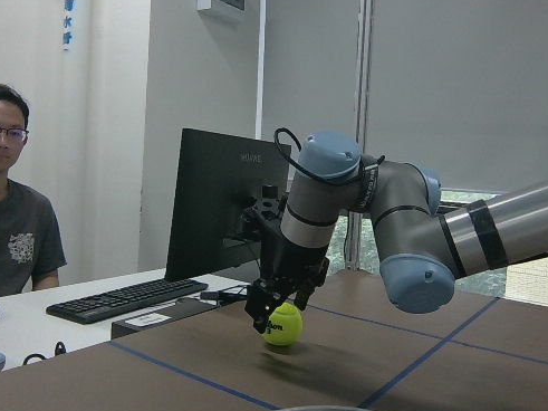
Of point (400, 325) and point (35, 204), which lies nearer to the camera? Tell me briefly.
Going with point (400, 325).
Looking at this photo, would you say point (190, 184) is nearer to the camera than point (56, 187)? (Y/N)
Y
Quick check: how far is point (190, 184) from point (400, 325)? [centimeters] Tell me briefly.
Around 50 centimetres, point to point.
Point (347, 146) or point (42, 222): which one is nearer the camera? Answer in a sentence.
Point (347, 146) is closer to the camera.
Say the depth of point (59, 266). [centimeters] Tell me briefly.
178 centimetres from the camera.
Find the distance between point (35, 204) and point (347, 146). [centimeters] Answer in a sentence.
The distance is about 139 centimetres.
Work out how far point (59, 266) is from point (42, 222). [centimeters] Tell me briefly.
approx 16 centimetres
